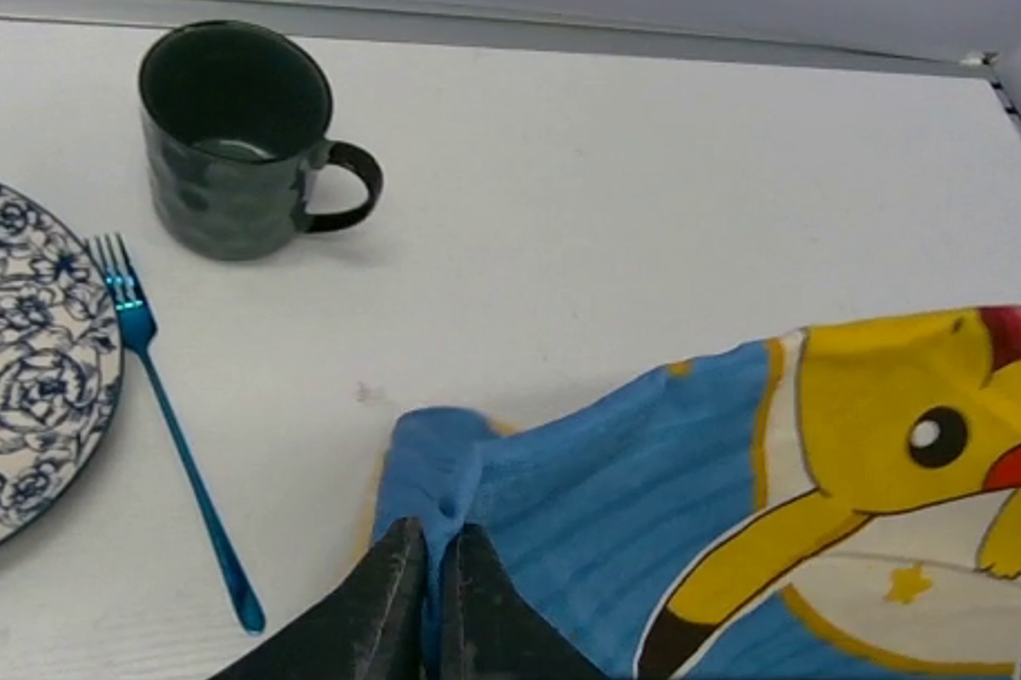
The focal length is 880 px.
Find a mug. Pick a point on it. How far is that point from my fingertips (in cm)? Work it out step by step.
Where the fingertips would meet: pixel (440, 539), depth ≈ 14.9 cm
Mug: pixel (237, 101), depth ≈ 44.7 cm
Ahead = object depth - fingertip depth = 44.7 - 14.9 = 29.8 cm
Right of the fingertips ≈ -11.6 cm
Down from the fingertips ≈ -19.1 cm
Total distance = √(ahead² + right² + down²) = √(29.8² + (-11.6)² + (-19.1)²) = 37.2 cm
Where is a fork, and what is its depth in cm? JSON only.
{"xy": [108, 248], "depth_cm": 45.0}
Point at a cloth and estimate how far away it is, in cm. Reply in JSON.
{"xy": [950, 493], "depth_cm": 25.2}
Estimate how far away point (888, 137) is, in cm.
68.9
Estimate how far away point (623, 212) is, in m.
0.57
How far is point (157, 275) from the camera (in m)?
0.46
